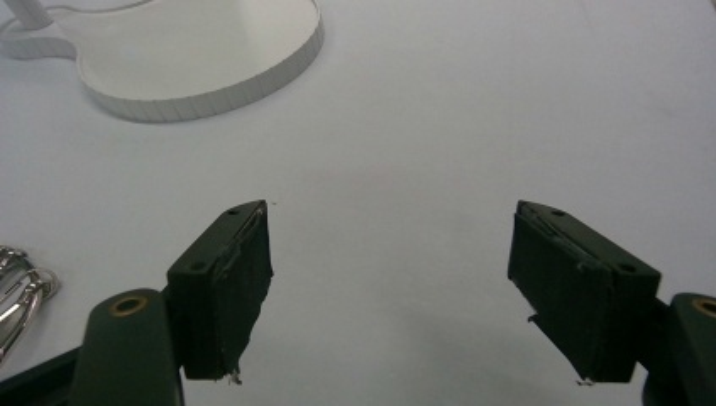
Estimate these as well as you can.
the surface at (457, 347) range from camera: 13 centimeters
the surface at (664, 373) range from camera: 6 centimeters
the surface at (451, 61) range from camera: 23 centimeters
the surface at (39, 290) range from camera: 15 centimeters
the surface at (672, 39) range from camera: 23 centimeters
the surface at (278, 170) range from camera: 19 centimeters
